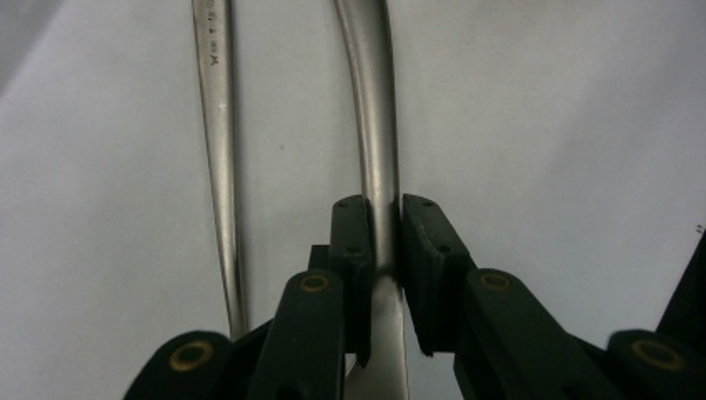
Along the camera's viewing axis, the knife handle at (377,150) is 0.098 meters out.
Relative to the camera, pixel (538,102) is deeper than pixel (445,240) by 0.055 meters.
Pixel (150,192) has a depth from the camera of 0.119 meters.
The distance from the camera to pixel (605,174) is 0.129 meters.
The distance between the lens and pixel (568,212) is 0.127 meters.
